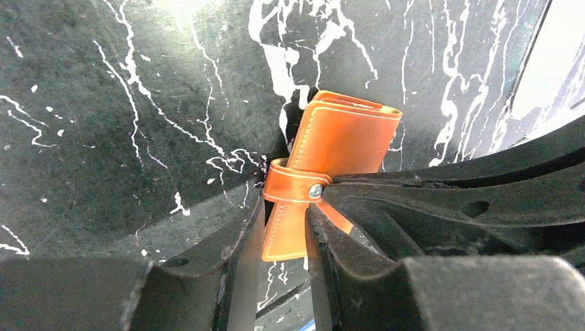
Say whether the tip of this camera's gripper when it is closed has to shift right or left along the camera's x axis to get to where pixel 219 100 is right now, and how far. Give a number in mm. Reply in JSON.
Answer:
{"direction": "left", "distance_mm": 28}

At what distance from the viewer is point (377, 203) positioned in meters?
0.145

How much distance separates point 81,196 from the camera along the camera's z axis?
12.3 cm

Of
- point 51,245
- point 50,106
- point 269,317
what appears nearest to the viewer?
point 50,106

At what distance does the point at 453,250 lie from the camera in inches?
5.15

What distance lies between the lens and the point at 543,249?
0.096 meters

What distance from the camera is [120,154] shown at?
0.404 ft

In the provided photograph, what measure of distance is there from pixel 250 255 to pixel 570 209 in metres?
0.094

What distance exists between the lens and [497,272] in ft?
0.107

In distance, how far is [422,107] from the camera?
0.726 ft

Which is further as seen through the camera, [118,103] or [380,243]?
[380,243]

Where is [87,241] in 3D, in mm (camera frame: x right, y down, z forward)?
(-91, 33, 134)

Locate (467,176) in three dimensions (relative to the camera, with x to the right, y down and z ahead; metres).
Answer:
(0.074, 0.003, 0.121)

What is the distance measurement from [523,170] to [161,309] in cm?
12.3

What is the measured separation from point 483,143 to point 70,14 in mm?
350

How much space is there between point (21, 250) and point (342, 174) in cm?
15.6

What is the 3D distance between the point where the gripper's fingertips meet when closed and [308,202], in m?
0.028

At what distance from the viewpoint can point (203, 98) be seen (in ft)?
0.428

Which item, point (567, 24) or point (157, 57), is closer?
point (157, 57)

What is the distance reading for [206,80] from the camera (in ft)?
0.418

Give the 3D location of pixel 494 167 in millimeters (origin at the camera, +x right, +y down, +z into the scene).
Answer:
(82, 0, 116)

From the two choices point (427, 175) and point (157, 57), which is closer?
point (157, 57)

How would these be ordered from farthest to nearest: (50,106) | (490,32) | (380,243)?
(490,32)
(380,243)
(50,106)

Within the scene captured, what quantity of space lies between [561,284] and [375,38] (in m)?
0.159

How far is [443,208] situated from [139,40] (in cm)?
13.1

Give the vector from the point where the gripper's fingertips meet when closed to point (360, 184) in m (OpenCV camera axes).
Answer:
(0.040, -0.009, 0.004)

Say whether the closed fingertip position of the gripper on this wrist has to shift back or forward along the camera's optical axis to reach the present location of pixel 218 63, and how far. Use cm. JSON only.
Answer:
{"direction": "back", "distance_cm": 2.3}
